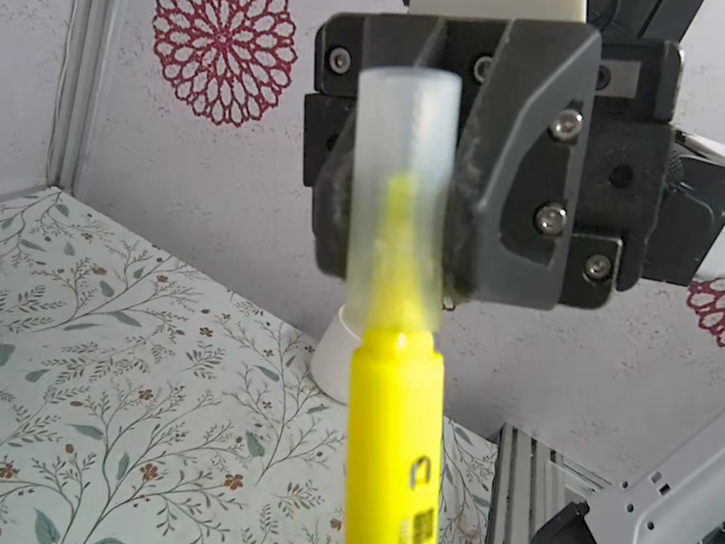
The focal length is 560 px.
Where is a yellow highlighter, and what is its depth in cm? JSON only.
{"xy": [408, 102], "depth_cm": 8.5}
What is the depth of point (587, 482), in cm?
77.7
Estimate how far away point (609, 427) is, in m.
0.773
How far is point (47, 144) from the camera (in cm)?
81.4
